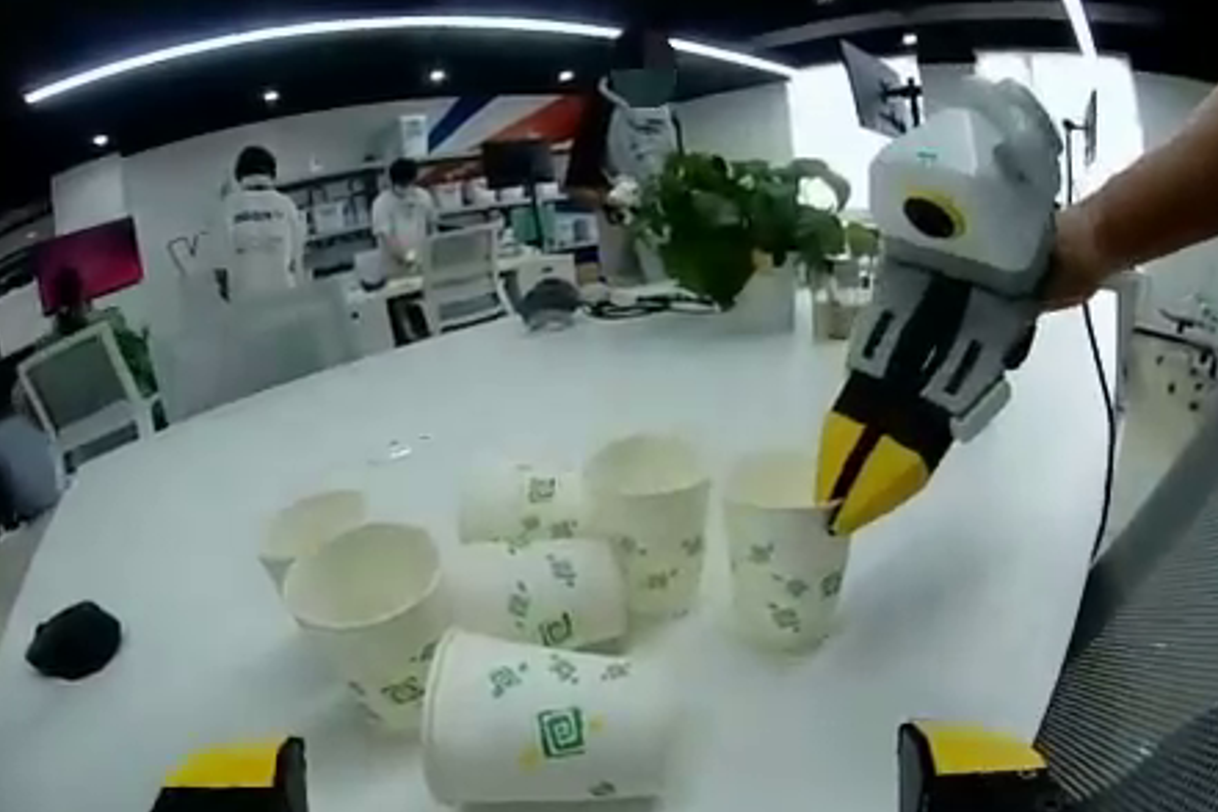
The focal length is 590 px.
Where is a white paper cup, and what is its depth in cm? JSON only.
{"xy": [650, 534], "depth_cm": 28.2}
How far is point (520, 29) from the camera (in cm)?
359.3
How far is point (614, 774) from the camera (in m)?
0.184
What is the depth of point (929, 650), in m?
0.255
